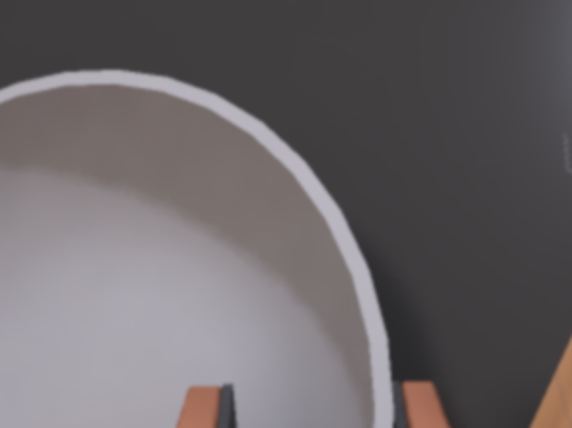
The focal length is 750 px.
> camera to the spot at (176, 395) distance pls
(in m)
0.166 m
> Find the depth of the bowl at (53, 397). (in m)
0.175 m
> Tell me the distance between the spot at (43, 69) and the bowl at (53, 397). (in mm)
91 mm
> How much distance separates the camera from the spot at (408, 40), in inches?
7.0 in
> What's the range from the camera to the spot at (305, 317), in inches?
6.0 in
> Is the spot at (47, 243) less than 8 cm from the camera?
no
